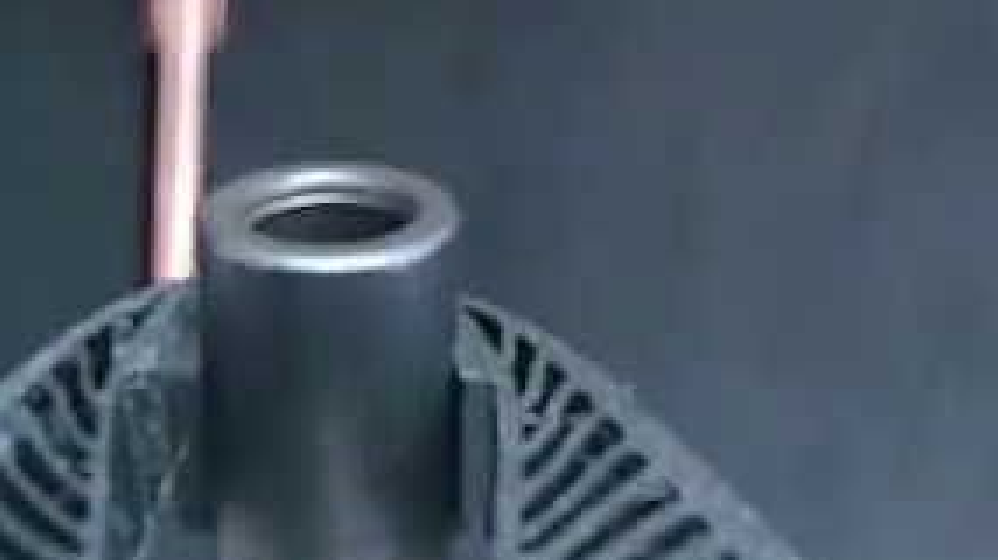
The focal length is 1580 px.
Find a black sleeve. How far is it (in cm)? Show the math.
Pixel: (323, 477)
Edges: (197, 432), (456, 432)
Span in pixels = 456 - 197 = 259 px
True span: about 2.0 cm
Depth = focal length * true span / span in pixels = 1580 * 2.0 / 259 = 12.2 cm
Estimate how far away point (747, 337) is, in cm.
30.6
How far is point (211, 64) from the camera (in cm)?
31.3
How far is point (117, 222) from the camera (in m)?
0.31
